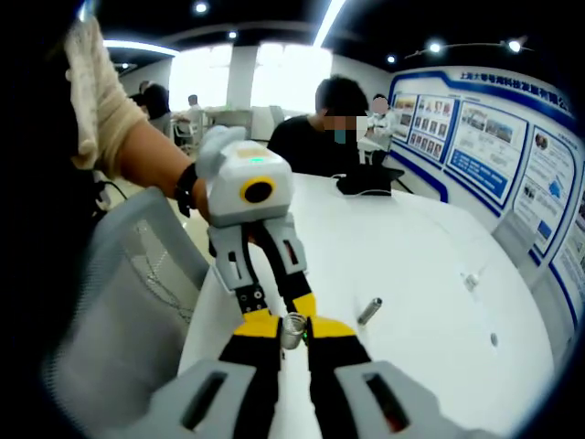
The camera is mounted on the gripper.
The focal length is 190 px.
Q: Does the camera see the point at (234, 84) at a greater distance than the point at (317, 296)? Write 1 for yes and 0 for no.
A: 1
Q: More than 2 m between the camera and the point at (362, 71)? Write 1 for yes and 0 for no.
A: 1
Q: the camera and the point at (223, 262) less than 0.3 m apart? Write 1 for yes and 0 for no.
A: 1
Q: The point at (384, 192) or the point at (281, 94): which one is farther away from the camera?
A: the point at (281, 94)
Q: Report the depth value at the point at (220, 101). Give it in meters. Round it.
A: 3.7 m
